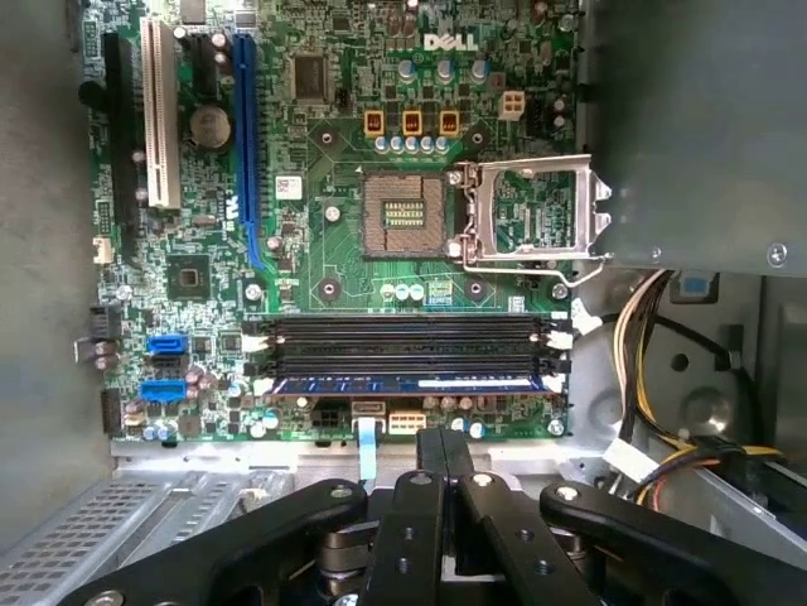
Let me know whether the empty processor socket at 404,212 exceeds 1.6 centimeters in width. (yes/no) Yes
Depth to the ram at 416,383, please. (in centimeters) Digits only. 24.3
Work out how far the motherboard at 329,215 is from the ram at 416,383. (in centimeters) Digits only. 9.3
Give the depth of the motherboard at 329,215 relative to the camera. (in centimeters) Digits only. 24.8
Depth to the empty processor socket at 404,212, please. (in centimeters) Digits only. 25.0
